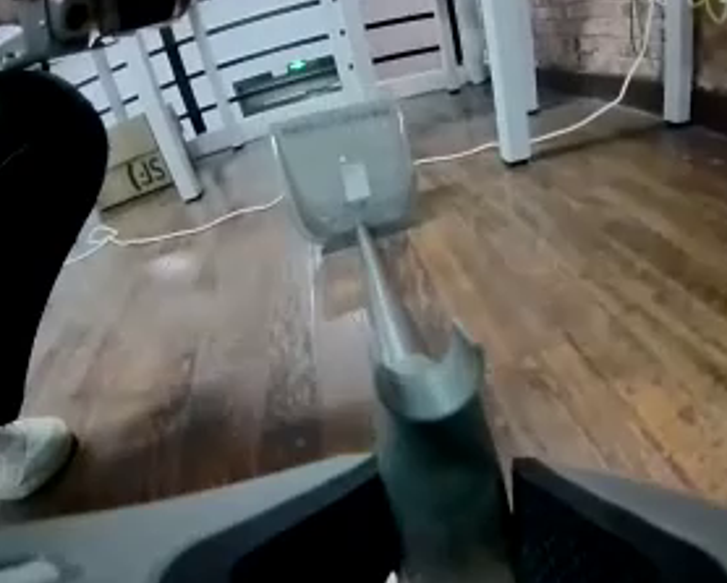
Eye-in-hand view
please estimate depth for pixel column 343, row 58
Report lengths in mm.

The camera sees pixel column 343, row 58 at a depth of 1767 millimetres.

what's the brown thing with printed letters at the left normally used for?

packing and shipping things

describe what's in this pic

A blurry, low view over a worn wooden floor shows a greyish scoop-like object on a long handle, with a white cable, white furniture legs, a cardboard box and a person's leg in a white shoe around it.

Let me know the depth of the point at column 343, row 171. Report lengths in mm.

From the lens, the point at column 343, row 171 is about 653 millimetres away.

